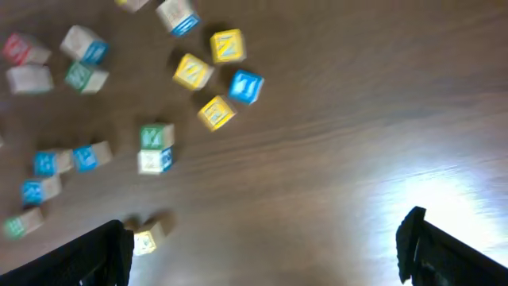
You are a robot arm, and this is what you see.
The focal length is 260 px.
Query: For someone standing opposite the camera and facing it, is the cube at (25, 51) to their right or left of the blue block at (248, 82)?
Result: right
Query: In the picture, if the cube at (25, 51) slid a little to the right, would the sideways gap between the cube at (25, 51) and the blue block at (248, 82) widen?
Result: no
